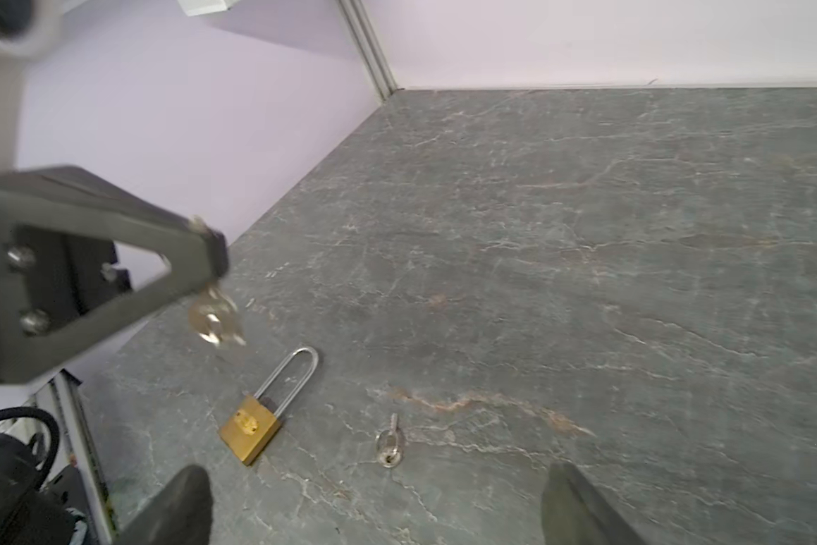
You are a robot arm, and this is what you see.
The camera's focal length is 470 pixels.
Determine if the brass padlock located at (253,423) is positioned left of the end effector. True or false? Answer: True
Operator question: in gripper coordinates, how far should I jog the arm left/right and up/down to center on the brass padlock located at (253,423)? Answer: The alignment correction needed for the brass padlock located at (253,423) in the gripper frame is 11.2 cm to the left and 27.3 cm down.
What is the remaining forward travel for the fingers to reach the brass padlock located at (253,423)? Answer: For the fingertips to be even with the brass padlock located at (253,423), the arm must advance 25.8 cm.
